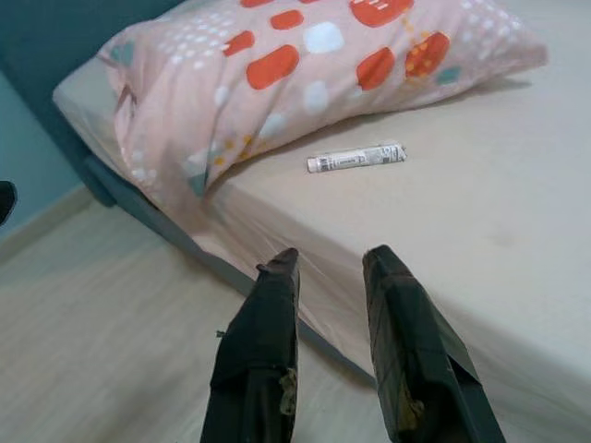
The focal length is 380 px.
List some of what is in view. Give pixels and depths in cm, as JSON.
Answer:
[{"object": "bed", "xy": [480, 241], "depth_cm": 43.2}]

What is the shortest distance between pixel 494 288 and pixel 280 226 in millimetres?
264

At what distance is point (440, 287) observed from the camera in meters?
0.402

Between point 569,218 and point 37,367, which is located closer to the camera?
point 569,218

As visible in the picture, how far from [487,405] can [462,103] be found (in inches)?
24.09

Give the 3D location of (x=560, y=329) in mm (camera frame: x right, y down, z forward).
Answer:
(257, 110, 361)

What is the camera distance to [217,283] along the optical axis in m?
0.931

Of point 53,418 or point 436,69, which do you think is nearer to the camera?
point 436,69

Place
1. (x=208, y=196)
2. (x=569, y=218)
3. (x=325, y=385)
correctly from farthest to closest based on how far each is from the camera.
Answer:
(x=325, y=385) → (x=208, y=196) → (x=569, y=218)

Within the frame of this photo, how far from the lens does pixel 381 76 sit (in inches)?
20.01

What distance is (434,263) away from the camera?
42.0 cm

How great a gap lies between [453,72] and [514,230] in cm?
25.4

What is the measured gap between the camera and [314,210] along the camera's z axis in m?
0.488

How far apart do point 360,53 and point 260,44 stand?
132 mm

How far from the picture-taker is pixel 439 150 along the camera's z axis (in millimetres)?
529

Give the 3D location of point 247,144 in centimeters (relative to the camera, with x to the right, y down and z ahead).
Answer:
(-6.5, -9.7, 50.6)

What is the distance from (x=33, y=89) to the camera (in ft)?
2.799

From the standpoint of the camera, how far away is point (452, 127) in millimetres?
558
